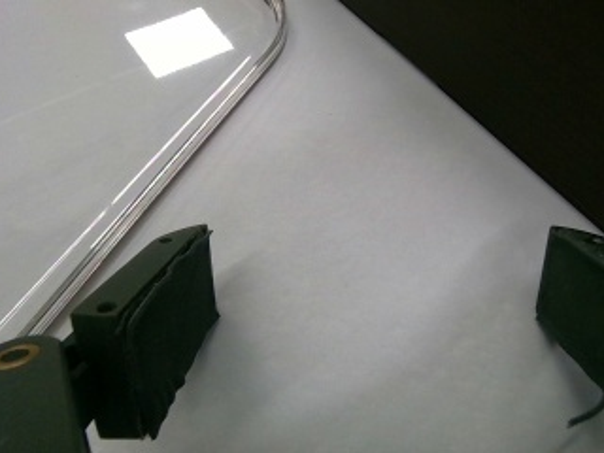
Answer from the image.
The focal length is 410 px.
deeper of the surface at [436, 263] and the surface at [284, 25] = surface at [284, 25]
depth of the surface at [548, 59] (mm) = 92
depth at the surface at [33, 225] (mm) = 124
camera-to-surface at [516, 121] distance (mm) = 111
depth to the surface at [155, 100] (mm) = 143
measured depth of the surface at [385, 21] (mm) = 140
